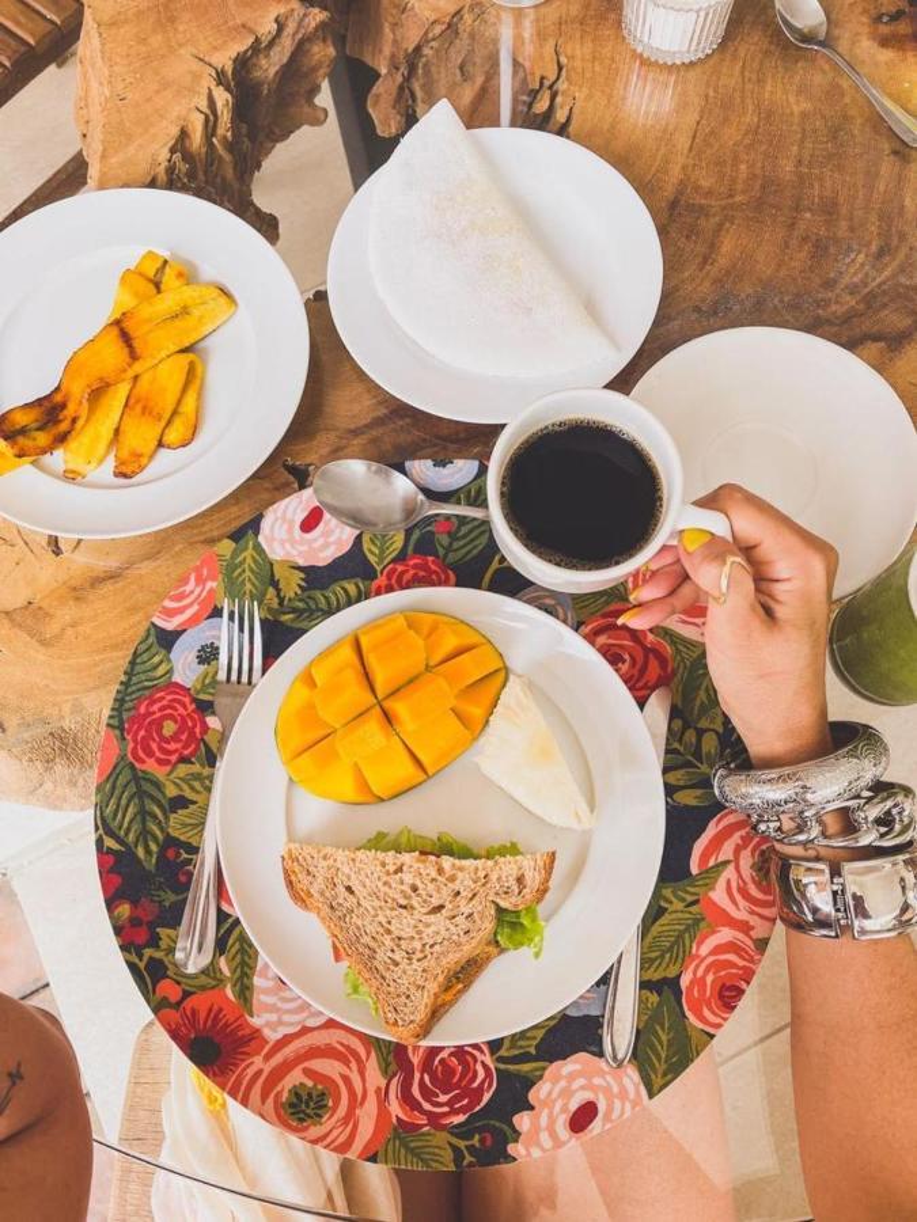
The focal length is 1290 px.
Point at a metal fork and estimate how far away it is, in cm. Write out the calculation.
Position in the image: (227, 713)
Edges: (189, 971), (246, 599)
Size in the image = √((246 − 189)² + (971 − 599)²) = 376 px
Actual size ≈ 20.5 cm
Depth = focal length × actual size ÷ size in the image = 1290 × 20.5 ÷ 376 = 70.3 cm
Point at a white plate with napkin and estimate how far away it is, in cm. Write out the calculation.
Position in the image: (493, 270)
Edges: (328, 281), (659, 257)
Size in the image = √((659 − 328)² + (281 − 257)²) = 332 px
Actual size ≈ 18.5 cm
Depth = focal length × actual size ÷ size in the image = 1290 × 18.5 ÷ 332 = 71.9 cm
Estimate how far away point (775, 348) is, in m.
0.719
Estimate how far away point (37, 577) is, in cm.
73.8
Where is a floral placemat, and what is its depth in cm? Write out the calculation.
Position in the image: (318, 1047)
Edges: (155, 618), (650, 1096)
Size in the image = √((650 − 155)² + (1096 − 618)²) = 688 px
Actual size ≈ 36.4 cm
Depth = focal length × actual size ÷ size in the image = 1290 × 36.4 ÷ 688 = 68.2 cm
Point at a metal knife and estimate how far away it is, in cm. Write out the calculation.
Position in the image: (629, 956)
Edges: (616, 1067), (662, 687)
Size in the image = √((662 − 616)² + (1067 − 687)²) = 383 px
Actual size ≈ 19.8 cm
Depth = focal length × actual size ÷ size in the image = 1290 × 19.8 ÷ 383 = 66.7 cm
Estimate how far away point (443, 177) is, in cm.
72.2
